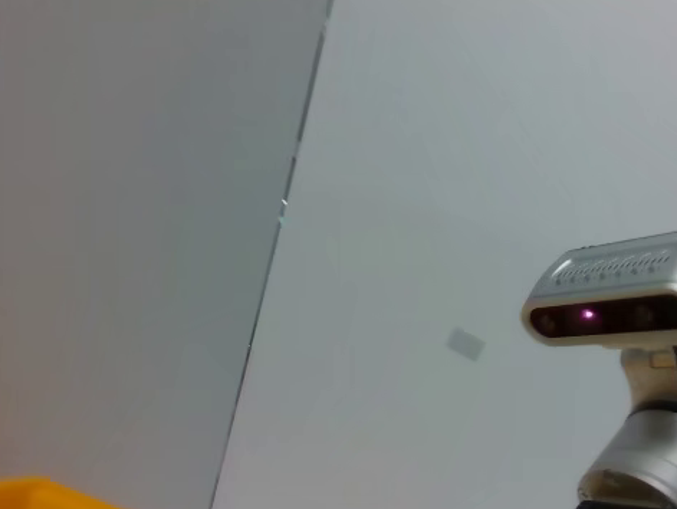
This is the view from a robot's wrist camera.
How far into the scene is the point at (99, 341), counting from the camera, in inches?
23.6
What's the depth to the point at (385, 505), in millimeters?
773
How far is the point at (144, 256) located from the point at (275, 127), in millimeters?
203
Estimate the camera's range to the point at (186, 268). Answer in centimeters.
68.3
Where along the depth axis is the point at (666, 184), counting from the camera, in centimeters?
73.1
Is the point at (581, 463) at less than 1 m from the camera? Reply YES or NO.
YES.
